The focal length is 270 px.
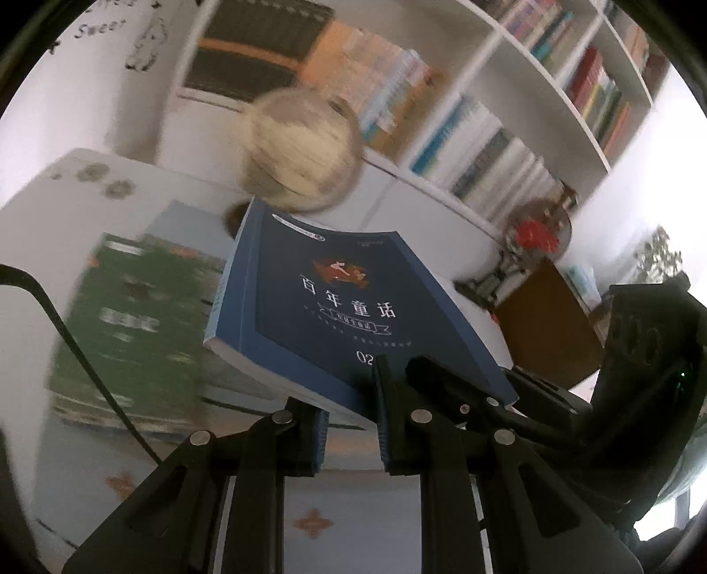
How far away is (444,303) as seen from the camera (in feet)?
0.66

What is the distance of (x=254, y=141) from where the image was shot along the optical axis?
0.910 ft

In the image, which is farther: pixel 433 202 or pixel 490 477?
pixel 433 202

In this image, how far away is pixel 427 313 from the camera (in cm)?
18.9

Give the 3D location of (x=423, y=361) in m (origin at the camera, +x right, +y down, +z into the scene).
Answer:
(0.037, 0.034, 0.131)

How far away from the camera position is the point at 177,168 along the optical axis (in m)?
0.44

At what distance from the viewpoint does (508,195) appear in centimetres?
56.4

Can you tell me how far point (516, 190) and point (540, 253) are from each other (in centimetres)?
17.2

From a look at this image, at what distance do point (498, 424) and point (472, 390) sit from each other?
23 millimetres

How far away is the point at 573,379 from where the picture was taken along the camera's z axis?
45.5 centimetres

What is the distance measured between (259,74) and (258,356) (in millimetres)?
500

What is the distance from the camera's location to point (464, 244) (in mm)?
623

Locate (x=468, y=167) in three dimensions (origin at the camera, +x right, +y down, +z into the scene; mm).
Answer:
(268, -289, 527)

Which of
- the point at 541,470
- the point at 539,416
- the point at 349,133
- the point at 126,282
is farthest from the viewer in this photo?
the point at 349,133

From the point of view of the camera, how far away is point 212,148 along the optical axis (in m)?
0.42

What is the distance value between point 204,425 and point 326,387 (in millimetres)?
214

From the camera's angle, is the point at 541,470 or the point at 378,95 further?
the point at 378,95

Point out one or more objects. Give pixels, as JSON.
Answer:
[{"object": "blue book", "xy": [336, 317]}]
